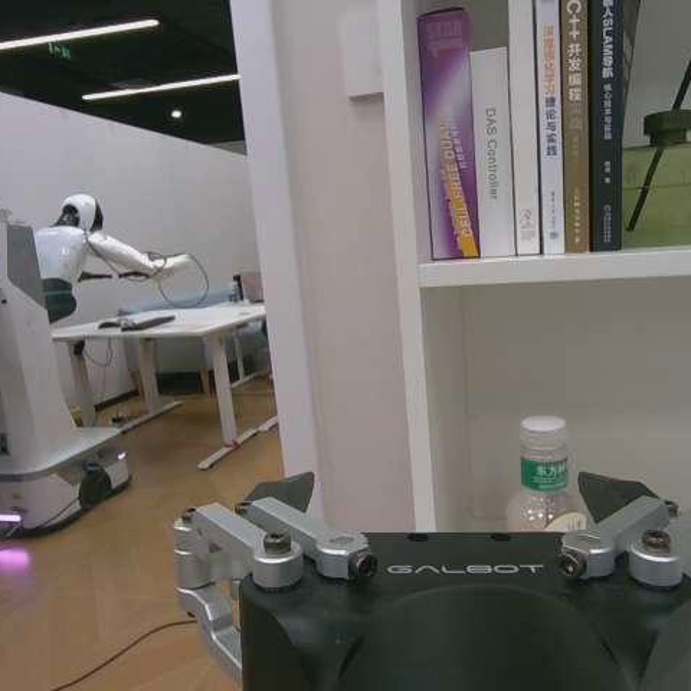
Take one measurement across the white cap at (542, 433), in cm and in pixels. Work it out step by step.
Actual size ~ 3.9 cm
Opposite edges: (520, 433), (566, 433)
Apparent size = 566 - 520 = 46 px
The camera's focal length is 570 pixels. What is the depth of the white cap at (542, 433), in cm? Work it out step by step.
Depth = focal length * actual size / apparent size = 570 * 3.9 / 46 = 48.3 cm
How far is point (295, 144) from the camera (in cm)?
70.0
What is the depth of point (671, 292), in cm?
63.9
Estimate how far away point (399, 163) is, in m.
0.43
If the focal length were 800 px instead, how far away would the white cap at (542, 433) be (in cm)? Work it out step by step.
Depth = focal length * actual size / apparent size = 800 * 3.9 / 46 = 67.8 cm
